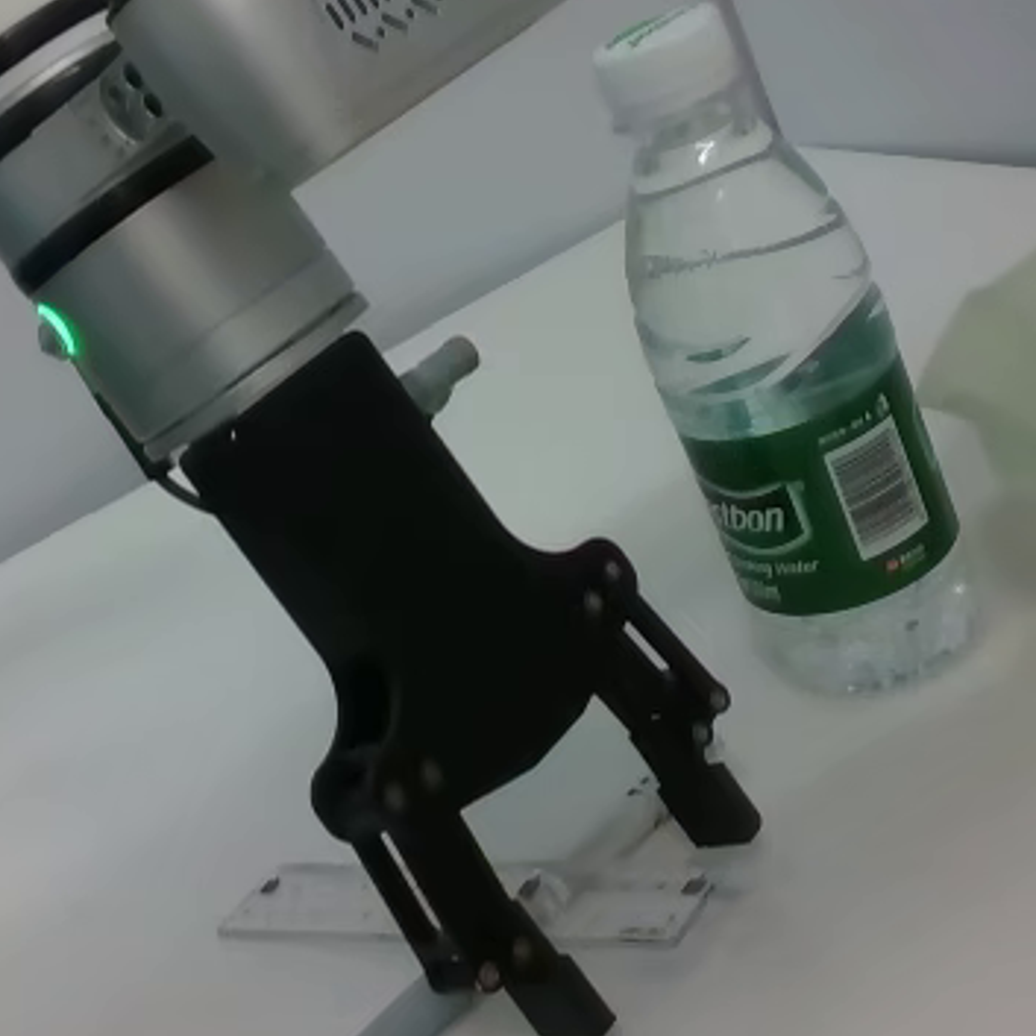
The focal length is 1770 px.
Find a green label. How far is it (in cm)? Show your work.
Location: (808, 518)
Edge pixels: (724, 541), (935, 461)
Span in pixels = √((935 - 724)² + (541 - 461)²) = 226 px
Physical span ≈ 5.6 cm
Distance = focal length · physical span / span in pixels = 1770 · 5.6 / 226 = 43.9 cm
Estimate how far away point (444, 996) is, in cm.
41.4
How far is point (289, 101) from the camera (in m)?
0.284
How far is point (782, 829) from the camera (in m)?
0.427
